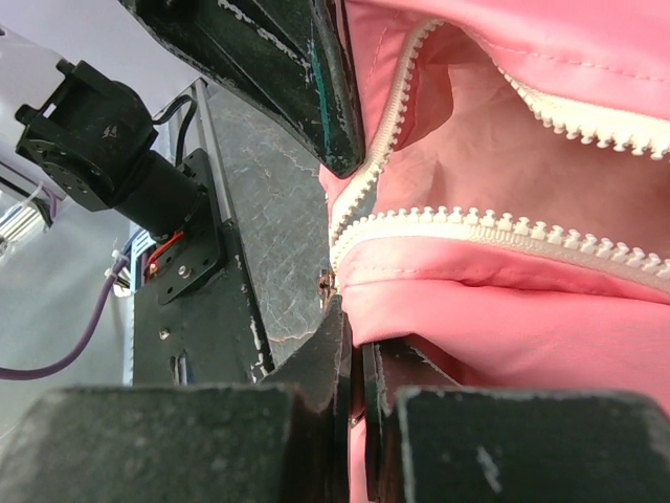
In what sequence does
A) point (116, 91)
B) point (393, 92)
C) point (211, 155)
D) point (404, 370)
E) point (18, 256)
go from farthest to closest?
point (18, 256) > point (211, 155) > point (116, 91) > point (393, 92) > point (404, 370)

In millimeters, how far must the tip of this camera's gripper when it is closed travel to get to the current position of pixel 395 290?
50

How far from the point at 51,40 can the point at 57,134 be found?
1.226ft

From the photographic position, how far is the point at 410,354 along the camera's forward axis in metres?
0.09

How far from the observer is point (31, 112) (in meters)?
0.32

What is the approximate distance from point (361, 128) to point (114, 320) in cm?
36.5

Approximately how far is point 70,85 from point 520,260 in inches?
13.80

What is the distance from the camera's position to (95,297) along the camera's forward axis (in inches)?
18.54

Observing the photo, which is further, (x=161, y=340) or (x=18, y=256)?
(x=18, y=256)

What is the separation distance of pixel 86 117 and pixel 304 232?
176 mm

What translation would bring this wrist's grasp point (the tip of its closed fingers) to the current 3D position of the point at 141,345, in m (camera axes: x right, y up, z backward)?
(-0.162, -0.058, -0.223)

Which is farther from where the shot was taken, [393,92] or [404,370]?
[393,92]

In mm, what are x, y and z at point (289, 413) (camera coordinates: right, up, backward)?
(-3, -12, -35)

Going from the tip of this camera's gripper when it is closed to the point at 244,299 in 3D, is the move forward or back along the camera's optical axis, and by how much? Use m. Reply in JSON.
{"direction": "forward", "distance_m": 0.186}

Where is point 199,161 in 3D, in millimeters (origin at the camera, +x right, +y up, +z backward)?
(-144, 96, -494)

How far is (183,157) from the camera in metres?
0.54

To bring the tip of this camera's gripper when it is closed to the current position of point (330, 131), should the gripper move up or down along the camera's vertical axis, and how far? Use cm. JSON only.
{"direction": "up", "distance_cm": 5.5}

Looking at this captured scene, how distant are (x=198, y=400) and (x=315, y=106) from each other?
0.12m

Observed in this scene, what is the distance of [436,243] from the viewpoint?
0.326ft

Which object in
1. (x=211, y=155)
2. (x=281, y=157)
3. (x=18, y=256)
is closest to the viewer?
(x=281, y=157)

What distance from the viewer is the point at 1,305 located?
2.011ft

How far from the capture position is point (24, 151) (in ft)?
1.10

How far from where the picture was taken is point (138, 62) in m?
0.64

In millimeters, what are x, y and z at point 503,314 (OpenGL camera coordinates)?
(36, -14, -96)

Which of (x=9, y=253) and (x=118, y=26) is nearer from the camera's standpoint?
(x=118, y=26)

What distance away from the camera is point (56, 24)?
0.58 meters

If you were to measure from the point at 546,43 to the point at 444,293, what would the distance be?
0.190ft
